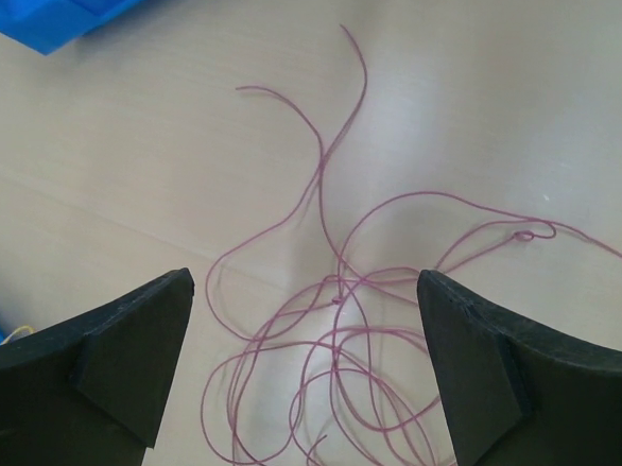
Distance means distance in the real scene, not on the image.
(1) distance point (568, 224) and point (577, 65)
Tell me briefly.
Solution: 8.3 cm
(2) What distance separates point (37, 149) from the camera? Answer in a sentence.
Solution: I'd say 28.5 cm.
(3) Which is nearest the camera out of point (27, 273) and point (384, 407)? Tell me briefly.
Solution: point (384, 407)
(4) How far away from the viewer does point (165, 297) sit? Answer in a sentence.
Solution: I'd estimate 12.8 cm.
